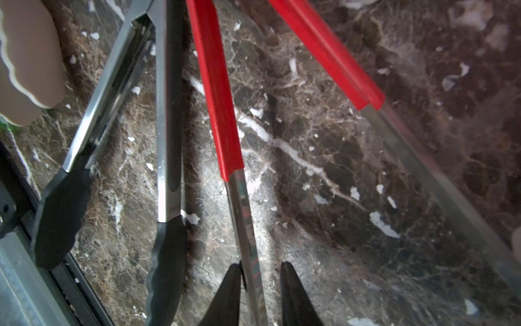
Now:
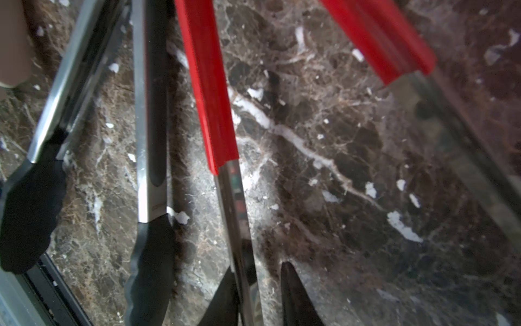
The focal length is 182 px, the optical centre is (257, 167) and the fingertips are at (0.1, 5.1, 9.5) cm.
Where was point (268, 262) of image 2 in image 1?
[268, 257]
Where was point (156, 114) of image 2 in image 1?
[174, 130]
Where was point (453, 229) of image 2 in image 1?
[424, 226]
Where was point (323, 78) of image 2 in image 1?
[313, 100]
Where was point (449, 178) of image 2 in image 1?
[418, 183]
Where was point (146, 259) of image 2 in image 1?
[164, 254]
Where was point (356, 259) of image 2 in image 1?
[344, 253]
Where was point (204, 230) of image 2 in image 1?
[213, 230]
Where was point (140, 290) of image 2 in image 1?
[159, 281]
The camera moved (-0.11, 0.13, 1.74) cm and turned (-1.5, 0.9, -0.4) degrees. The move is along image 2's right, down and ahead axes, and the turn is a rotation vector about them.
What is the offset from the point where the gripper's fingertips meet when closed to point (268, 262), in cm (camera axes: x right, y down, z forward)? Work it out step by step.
Same point in image 1: (268, 257)
Lens distortion: small
Without the rotation = (268, 257) rotated by (1.5, -0.9, 0.4) degrees = (264, 251)
Parallax in y = 251 - 262 = -11 px
Pixels from centre = 251 - 167 = 84 px
Depth = (focal length × move down - pixels from centre × move ahead) / parallax = (182 × 0.13 - 84 × 1.74) / (-11) = (23.66 - 146.16) / (-11) = -122.5 / (-11) = 11.1 cm
Right of the camera ≈ 0.6 cm
Down from the camera ≈ 5.4 cm
From the fingertips = (right, down, depth) - fingertips = (0.6, 5.4, 11.1) - (0.1, 5.1, 9.5) = (0.5, 0.3, 1.6) cm
Would closing now pinch that exact spot? maybe
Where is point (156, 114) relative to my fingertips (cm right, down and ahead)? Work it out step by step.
Same point in image 1: (174, 130)
Lens distortion: small
Without the rotation = (174, 130) rotated by (1.5, -0.9, 0.4) degrees = (170, 124)
Parallax in x = 170 - 156 = 14 px
Pixels from centre = 170 - 257 = -87 px
Depth = (focal length × move right - pixels from centre × move ahead) / parallax = (182 × (-0.11) - (-87) × 1.74) / 14 = (-20.02 - (-151.38)) / 14 = 131.36 / 14 = 9.4 cm
Right of the camera ≈ -5.2 cm
Down from the camera ≈ -2.5 cm
From the fingertips = (right, down, depth) - fingertips = (-5.2, -2.5, 9.4) - (0.1, 5.1, 9.5) = (-5.3, -7.6, -0.1) cm
Would closing now pinch that exact spot? no
